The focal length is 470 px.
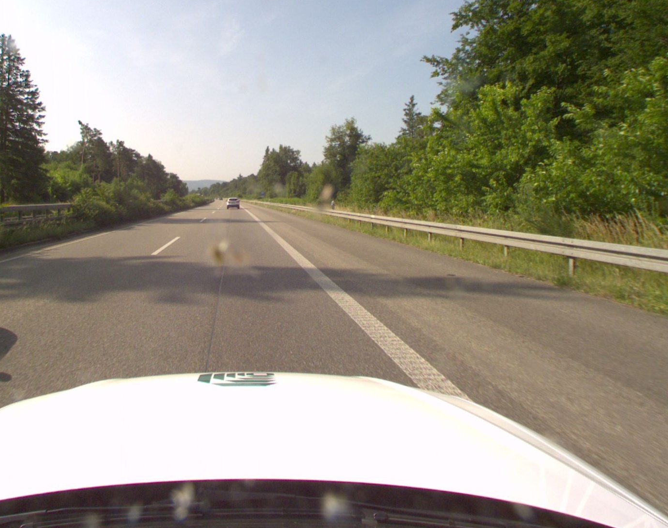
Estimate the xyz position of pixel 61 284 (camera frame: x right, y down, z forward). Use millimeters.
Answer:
(-4813, 425, 7557)

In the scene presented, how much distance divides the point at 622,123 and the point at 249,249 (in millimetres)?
9386

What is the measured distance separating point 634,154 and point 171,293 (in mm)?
11394

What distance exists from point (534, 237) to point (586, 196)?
342cm

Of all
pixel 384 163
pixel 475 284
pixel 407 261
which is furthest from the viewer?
pixel 384 163

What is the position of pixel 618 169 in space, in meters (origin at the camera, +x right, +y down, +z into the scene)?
(7.05, -2.53, 13.74)

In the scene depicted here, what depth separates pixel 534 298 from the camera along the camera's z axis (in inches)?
304

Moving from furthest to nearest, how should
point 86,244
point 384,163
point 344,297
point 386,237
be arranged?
1. point 384,163
2. point 386,237
3. point 86,244
4. point 344,297

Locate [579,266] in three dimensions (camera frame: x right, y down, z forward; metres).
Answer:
(3.95, -0.04, 9.11)

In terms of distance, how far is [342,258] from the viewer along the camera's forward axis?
11.8 m

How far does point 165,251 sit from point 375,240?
7.19 metres

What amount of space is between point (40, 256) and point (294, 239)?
8.43 metres

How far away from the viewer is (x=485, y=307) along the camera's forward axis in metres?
7.01

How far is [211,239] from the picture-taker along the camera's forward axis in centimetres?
1633

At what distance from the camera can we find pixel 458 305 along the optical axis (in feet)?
23.2

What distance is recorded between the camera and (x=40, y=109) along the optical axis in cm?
6382

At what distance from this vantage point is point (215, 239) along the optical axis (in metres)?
16.3

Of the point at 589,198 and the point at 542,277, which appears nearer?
the point at 542,277

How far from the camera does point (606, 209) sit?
13519mm

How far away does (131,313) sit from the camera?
5.88m

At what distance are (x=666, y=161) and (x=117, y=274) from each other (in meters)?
12.1

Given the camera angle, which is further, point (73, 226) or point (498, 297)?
point (73, 226)

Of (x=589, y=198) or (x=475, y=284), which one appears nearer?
(x=475, y=284)
